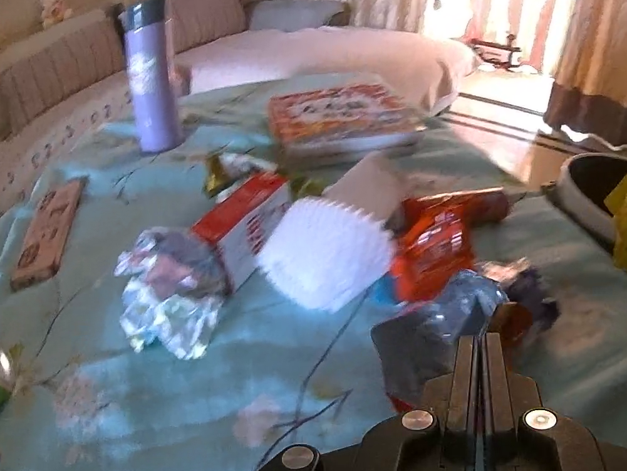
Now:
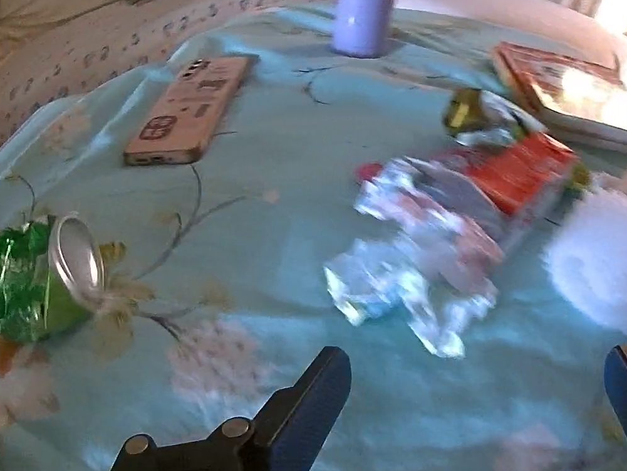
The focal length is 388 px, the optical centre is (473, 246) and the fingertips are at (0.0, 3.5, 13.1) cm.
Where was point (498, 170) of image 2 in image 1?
[219, 216]
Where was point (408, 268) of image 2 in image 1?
[154, 305]
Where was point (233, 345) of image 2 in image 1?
[83, 386]
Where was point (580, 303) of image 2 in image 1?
[297, 297]
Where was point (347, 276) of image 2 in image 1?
[131, 321]
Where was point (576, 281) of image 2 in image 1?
[286, 280]
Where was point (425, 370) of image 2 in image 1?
[187, 372]
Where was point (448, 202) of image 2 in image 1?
[169, 252]
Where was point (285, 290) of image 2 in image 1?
[107, 342]
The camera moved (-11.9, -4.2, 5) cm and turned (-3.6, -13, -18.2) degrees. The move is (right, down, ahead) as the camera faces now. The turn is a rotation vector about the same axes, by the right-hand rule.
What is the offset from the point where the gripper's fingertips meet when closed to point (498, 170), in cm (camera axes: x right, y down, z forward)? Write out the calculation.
In image 1: (219, 216)
Lens distortion: too large to triangulate
Estimated depth: about 20.1 cm
Right of the camera = (x - centre x) * depth / focal length = (498 - 473) * 20.1 / 388 = 1.3 cm
Down from the camera = (y - centre y) * depth / focal length = (170 - 246) * 20.1 / 388 = -3.9 cm
From the fingertips = (right, down, depth) - fingertips = (1.3, -3.9, 20.1) - (0.0, 3.5, 13.1) = (1.3, -7.4, 7.0) cm
Between the fingers? no
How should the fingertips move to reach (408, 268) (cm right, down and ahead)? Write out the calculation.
In image 1: (154, 305)
Lens distortion: too large to triangulate
Estimated depth: about 14.7 cm
Right of the camera = (x - centre x) * depth / focal length = (408 - 473) * 14.7 / 388 = -2.5 cm
Down from the camera = (y - centre y) * depth / focal length = (268 - 246) * 14.7 / 388 = 0.8 cm
From the fingertips = (right, down, depth) - fingertips = (-2.5, 0.8, 14.7) - (0.0, 3.5, 13.1) = (-2.5, -2.7, 1.6) cm
Between the fingers? no
